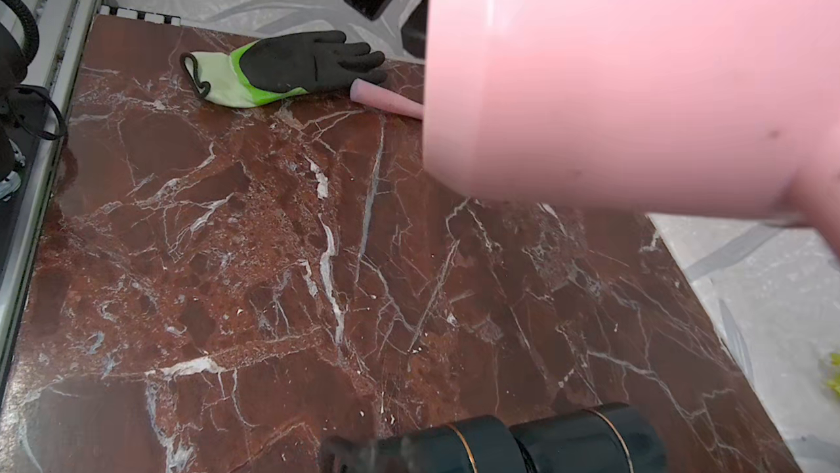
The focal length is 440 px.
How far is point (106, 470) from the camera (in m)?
0.28
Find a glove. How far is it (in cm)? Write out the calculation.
Position in the image: (290, 66)
Endpoints: (193, 84), (375, 51)
Size in the image = sqrt((375 - 193)^2 + (84 - 51)^2) = 185 px
Physical size ≈ 23.5 cm
Depth = focal length * physical size / size in the image = 440 * 23.5 / 185 = 55.9 cm
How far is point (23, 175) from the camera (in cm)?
36.0
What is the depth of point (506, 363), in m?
0.42
